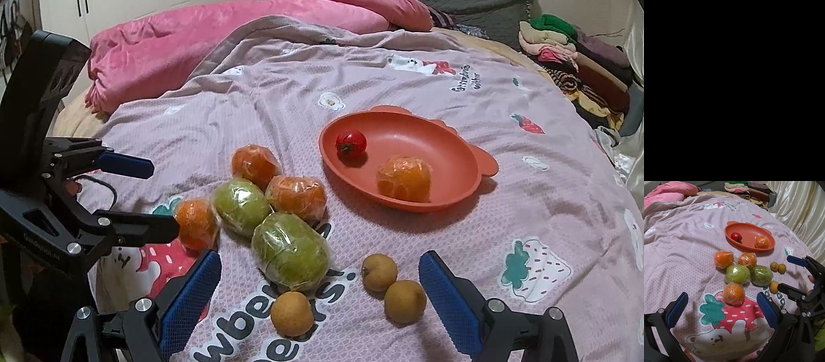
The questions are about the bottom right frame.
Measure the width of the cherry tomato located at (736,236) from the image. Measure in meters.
It's about 0.032 m across.

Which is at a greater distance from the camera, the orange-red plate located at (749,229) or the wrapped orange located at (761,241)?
That's the orange-red plate.

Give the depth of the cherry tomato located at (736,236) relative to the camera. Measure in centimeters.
Roughly 21.5 cm from the viewpoint.

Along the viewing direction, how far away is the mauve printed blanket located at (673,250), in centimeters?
The camera is 18.1 cm from the mauve printed blanket located at (673,250).

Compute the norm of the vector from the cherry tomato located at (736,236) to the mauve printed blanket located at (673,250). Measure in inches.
Approximately 6.5 in.

